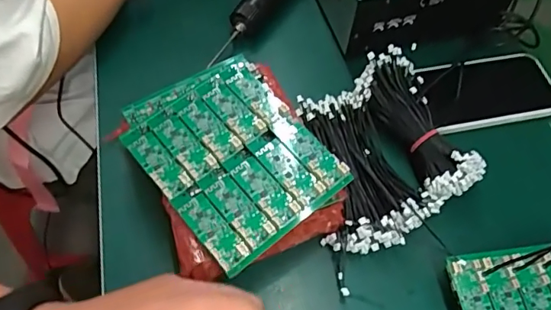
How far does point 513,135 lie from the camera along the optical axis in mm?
472

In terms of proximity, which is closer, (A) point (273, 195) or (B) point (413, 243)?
(A) point (273, 195)

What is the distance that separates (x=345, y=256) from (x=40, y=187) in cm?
47.7

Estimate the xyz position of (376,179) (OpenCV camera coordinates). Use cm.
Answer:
(8.6, 2.1, 41.4)

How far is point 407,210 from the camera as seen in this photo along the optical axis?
39.1 centimetres

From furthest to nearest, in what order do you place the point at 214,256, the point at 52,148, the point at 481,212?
the point at 52,148 → the point at 481,212 → the point at 214,256

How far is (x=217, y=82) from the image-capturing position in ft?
1.355

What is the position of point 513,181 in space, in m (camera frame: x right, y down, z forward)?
(0.221, 0.024, 0.450)

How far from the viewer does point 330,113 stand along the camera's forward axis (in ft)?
1.431

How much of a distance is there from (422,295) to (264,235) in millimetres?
145

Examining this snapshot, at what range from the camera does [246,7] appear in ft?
1.643

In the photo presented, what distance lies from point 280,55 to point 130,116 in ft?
0.681

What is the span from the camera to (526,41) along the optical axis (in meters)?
0.516

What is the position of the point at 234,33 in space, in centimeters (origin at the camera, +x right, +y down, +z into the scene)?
(-4.2, -12.6, 50.5)

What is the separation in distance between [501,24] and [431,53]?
8.1cm

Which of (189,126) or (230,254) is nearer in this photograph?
(230,254)

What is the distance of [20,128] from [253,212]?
40.3 cm

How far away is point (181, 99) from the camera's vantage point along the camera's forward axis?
0.408 m

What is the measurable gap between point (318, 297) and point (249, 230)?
8.7 centimetres

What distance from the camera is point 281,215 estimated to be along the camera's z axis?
353 mm

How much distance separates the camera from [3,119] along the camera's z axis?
42.2cm

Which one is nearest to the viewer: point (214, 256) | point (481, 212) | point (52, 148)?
point (214, 256)

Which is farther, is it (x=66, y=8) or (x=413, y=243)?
(x=66, y=8)
